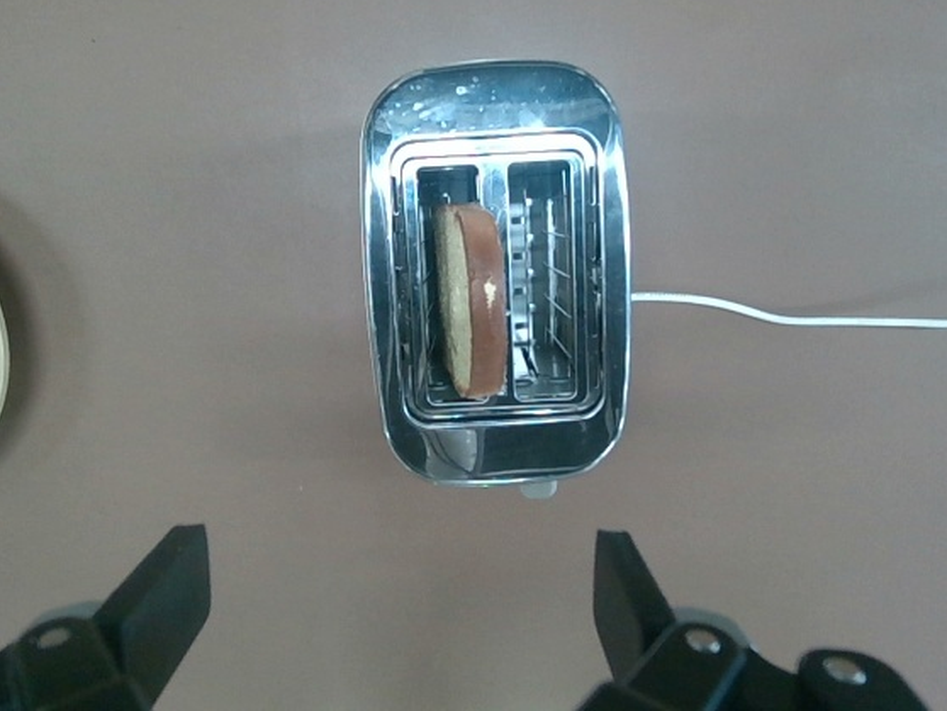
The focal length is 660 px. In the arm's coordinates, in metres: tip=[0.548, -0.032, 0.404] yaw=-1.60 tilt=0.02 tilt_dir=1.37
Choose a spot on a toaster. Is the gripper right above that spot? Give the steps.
Toaster: pixel (493, 167)
Where the gripper would land: (439, 361)
Offset right in the image ≈ 0.033 m
Offset up in the image ≈ 0.114 m
Image right, in the arm's axes = (cos(yaw), sin(yaw)) = (cos(-1.60), sin(-1.60)) = (-0.029, -1.000)
Image up, in the arm's axes = (-sin(yaw), cos(yaw)) = (1.000, -0.029)
Move = offset right × image right + offset up × image up = 0.033 × (-0.029, -1.000) + 0.114 × (1.000, -0.029) = (0.113, -0.036) m
Goal = tip + move = (0.548, -0.032) + (0.113, -0.036) = (0.661, -0.068) m
Distance to move = √(0.113² + (-0.036)²) = 0.119 m
Lined up (within 0.02 m)? 0.119 ≥ 0.02, so no
